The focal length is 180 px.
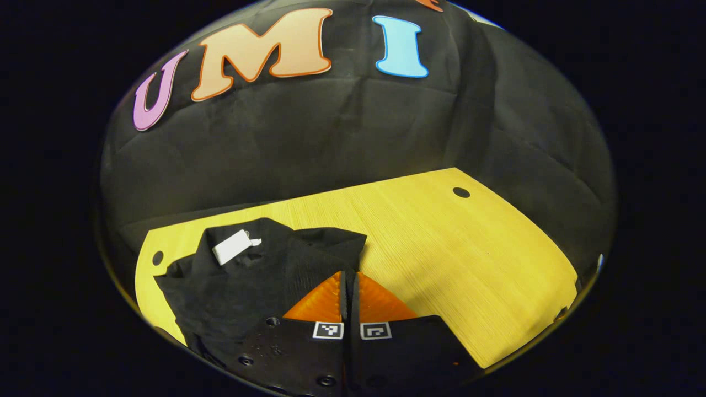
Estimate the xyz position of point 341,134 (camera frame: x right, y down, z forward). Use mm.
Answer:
(-31, -191, 416)

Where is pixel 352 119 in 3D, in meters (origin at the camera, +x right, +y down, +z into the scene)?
(-0.003, -0.232, 0.398)

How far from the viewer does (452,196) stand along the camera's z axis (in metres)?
0.420

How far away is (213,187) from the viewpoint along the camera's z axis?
1.270 ft

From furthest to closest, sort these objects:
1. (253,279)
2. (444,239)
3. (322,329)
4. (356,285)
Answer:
(444,239) → (253,279) → (356,285) → (322,329)

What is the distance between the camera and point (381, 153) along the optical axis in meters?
0.474

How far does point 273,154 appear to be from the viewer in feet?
1.337

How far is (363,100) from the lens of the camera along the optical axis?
37.5cm

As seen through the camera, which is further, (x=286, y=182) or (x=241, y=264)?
(x=286, y=182)

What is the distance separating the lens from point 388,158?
0.488 metres

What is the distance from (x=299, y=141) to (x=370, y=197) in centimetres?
24.2

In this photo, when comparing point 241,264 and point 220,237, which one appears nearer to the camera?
point 241,264

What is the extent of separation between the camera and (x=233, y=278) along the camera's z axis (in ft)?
0.698

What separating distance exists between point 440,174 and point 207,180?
730 millimetres

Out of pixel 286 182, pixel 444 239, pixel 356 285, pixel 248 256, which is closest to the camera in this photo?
pixel 356 285

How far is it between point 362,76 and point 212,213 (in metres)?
0.618

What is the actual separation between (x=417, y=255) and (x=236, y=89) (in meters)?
0.572

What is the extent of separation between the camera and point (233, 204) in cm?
44.2

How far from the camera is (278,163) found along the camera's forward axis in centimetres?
42.6

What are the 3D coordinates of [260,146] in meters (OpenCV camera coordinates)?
(-0.238, -0.158, 0.381)

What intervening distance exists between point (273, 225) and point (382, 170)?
34.7 cm

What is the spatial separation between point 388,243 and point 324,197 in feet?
0.693

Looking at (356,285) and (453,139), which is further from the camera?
(453,139)
